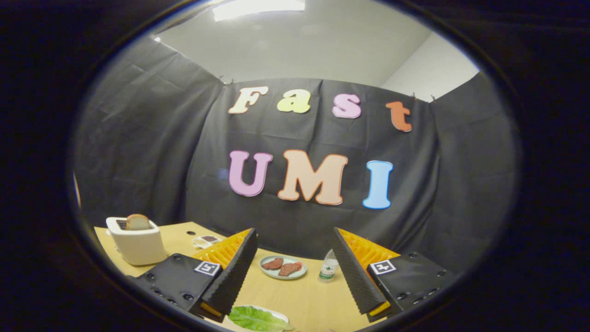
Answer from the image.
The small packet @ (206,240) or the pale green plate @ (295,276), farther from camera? the small packet
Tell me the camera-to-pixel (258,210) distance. about 0.819 m
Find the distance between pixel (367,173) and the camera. about 0.766 m
